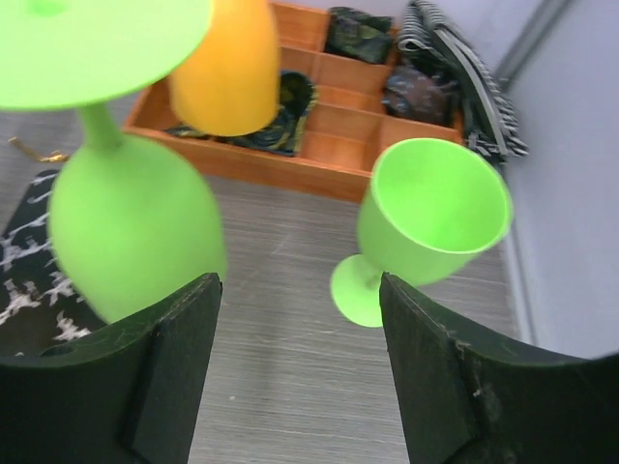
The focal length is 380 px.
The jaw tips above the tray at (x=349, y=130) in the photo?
No.
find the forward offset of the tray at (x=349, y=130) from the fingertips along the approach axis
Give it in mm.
Something like 290 mm.
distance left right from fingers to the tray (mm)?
Approximately 54 mm to the right.
